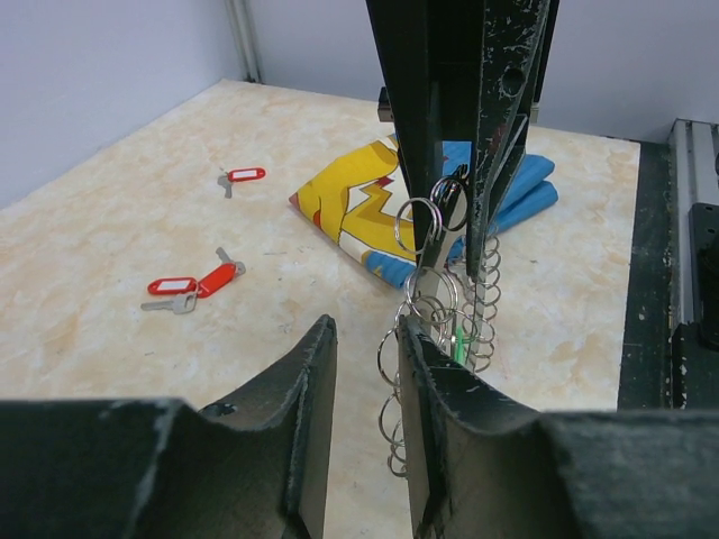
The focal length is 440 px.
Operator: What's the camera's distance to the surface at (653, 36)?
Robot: 56.0 centimetres.
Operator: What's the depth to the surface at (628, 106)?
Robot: 62.3 centimetres.
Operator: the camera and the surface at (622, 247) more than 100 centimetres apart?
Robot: No.
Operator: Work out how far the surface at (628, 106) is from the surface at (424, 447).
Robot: 70.8 centimetres.
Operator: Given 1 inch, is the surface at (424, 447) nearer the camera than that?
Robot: No.
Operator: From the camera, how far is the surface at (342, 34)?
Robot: 73.9 centimetres.
